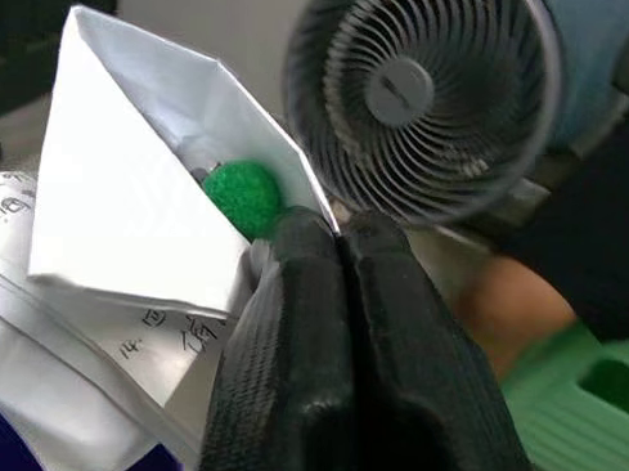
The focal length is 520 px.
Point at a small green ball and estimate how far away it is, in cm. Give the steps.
Location: (245, 196)
Endpoints: (225, 215), (273, 173)
Size in pixels = √((273 - 225)² + (215 - 173)²) = 64 px
True size ≈ 1.4 cm
Depth = focal length · true size / size in pixels = 520 · 1.4 / 64 = 11.4 cm
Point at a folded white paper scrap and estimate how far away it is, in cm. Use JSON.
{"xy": [134, 230], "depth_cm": 9.1}
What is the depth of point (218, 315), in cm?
9.3
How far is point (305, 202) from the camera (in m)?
0.11
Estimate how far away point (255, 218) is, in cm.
10.9
